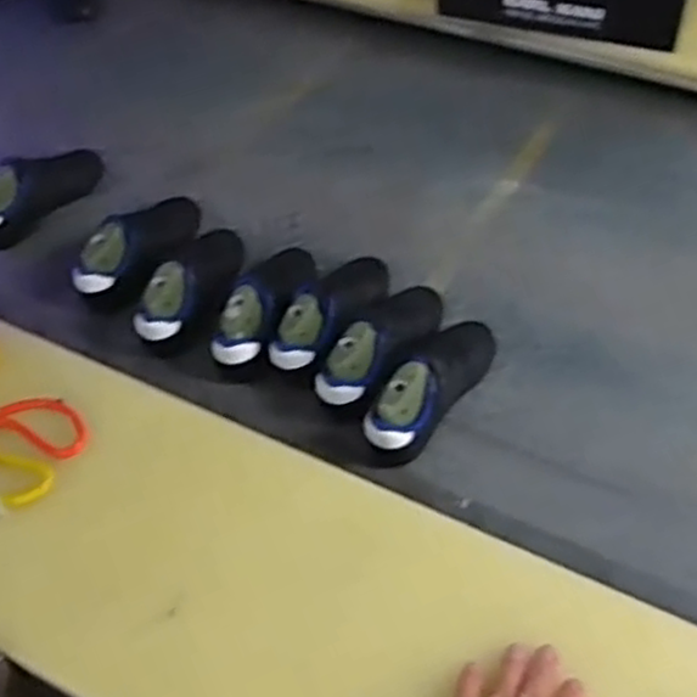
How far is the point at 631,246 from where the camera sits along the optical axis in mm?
996

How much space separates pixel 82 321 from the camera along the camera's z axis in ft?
3.24

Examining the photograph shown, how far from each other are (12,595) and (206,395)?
0.940 feet

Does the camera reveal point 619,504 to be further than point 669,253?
No

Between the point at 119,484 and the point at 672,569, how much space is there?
1.578 ft

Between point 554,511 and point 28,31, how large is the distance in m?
1.11

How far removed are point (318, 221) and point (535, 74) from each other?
43.8 centimetres

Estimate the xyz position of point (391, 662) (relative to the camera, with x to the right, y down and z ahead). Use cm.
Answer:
(3.4, 24.6, 66.8)

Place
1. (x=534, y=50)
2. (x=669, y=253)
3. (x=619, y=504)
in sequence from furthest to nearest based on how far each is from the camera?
(x=534, y=50)
(x=669, y=253)
(x=619, y=504)

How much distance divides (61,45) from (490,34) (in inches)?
24.96

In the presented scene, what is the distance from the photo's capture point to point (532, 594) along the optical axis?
0.66 metres

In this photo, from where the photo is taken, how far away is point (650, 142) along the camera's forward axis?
1.14 metres

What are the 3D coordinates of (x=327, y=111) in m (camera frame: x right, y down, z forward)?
(-0.028, -0.323, 1.226)

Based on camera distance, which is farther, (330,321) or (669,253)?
(669,253)

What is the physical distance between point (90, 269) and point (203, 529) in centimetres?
37.9

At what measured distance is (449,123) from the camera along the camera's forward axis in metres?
1.21

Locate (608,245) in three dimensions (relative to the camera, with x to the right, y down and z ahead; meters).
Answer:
(0.298, -0.116, 1.003)

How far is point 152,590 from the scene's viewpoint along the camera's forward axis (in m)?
0.69

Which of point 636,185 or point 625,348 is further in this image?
point 636,185

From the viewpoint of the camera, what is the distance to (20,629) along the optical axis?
2.252ft

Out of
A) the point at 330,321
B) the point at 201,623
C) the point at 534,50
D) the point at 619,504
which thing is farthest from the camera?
the point at 534,50

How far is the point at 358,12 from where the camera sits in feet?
4.51

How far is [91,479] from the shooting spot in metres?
0.77
